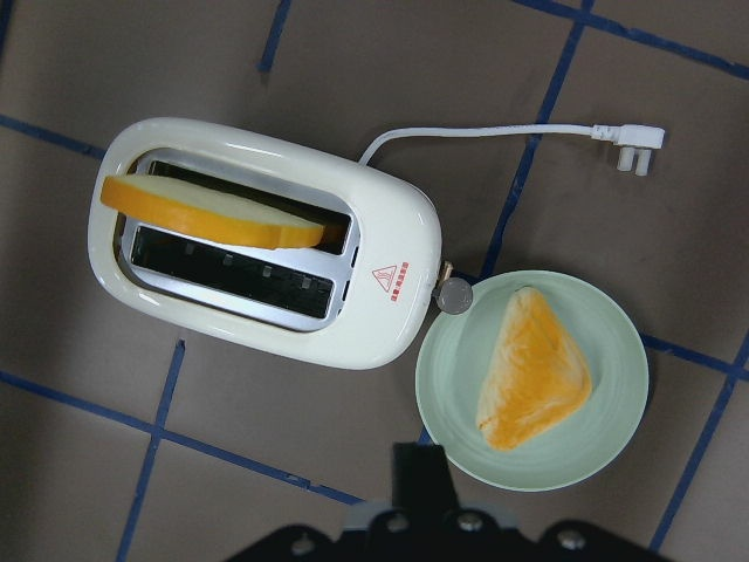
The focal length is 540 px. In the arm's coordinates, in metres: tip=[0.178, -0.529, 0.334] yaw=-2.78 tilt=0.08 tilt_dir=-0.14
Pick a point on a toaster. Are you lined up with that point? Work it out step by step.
Toaster: pixel (342, 303)
Where the gripper would land: (416, 317)
Error right in the picture ≈ -0.046 m
Error up in the picture ≈ 0.031 m
Picture right, in the arm's axes = (cos(yaw), sin(yaw)) = (cos(-2.78), sin(-2.78)) = (-0.935, -0.354)
Picture up, in the arm's axes = (-sin(yaw), cos(yaw)) = (0.354, -0.935)
Move = error right × picture right + error up × picture up = -0.046 × (-0.935, -0.354) + 0.031 × (0.354, -0.935) = (0.054, -0.013) m
Goal = tip + move = (0.178, -0.529) + (0.054, -0.013) = (0.232, -0.542) m
Distance to move = √(0.054² + (-0.013)²) = 0.056 m
Lined up (within 0.02 m)? 0.056 ≥ 0.02, so no
